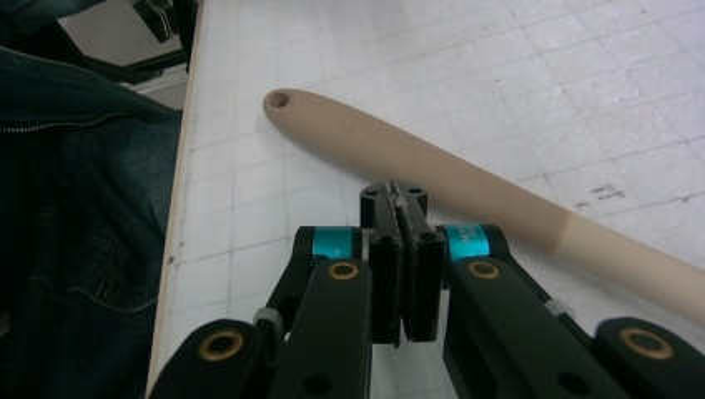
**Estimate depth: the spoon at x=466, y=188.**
~10.3 cm

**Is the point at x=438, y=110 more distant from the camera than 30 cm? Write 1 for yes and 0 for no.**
0

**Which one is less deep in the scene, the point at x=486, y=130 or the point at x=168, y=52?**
the point at x=486, y=130

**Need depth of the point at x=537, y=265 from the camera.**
~9.7 cm

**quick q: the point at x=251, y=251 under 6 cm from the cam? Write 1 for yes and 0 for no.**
0

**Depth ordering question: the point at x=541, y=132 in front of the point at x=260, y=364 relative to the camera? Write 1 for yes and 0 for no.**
0

